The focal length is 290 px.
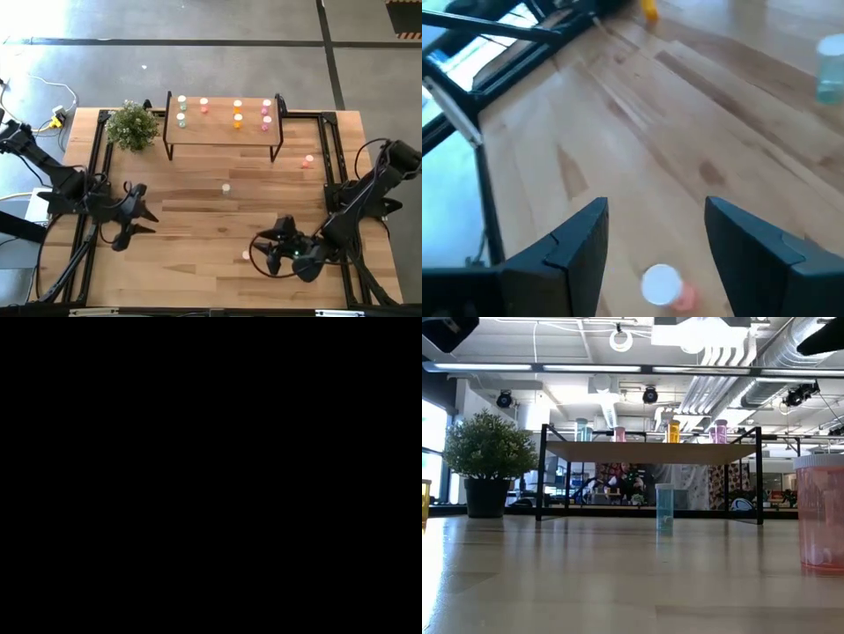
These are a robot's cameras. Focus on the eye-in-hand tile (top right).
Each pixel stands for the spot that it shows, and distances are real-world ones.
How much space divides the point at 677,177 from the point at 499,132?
0.364m

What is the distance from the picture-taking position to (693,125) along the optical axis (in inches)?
13.18

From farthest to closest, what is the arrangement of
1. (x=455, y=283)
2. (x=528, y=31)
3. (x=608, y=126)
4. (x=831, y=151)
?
(x=528, y=31), (x=608, y=126), (x=831, y=151), (x=455, y=283)

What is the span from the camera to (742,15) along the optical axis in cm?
40.7

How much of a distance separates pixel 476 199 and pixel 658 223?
0.301 meters

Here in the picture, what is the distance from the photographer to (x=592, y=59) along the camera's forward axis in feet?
1.688

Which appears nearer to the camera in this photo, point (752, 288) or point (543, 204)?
point (752, 288)

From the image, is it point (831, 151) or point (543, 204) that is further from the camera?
point (543, 204)

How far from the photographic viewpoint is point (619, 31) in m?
0.528

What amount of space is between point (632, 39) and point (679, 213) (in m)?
0.340

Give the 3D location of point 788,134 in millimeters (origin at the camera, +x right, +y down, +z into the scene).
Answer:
(153, -24, 279)

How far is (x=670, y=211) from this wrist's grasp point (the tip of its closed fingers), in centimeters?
18.3

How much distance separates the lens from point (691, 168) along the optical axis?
304 mm

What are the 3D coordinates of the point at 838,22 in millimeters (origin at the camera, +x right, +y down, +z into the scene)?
(239, -158, 327)

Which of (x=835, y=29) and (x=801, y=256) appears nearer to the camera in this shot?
(x=801, y=256)

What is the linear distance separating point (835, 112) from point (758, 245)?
26.8 cm

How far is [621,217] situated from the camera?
12.05 inches

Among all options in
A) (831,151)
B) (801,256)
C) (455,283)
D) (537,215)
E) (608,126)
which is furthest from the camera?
(608,126)

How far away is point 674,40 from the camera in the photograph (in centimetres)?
44.2

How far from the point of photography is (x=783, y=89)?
310mm

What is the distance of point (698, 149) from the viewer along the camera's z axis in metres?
0.314

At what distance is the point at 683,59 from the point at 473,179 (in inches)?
15.04

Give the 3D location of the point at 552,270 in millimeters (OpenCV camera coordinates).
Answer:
(-16, 22, 56)

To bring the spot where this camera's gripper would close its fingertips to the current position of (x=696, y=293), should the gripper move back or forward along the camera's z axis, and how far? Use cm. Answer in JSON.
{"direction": "forward", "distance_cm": 12.7}

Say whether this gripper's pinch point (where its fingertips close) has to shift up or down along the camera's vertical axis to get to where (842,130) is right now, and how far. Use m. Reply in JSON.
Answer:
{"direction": "up", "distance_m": 0.044}

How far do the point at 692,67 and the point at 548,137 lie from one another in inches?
9.36

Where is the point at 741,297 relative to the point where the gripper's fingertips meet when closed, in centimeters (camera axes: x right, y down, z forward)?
(2.0, 2.0, -3.0)
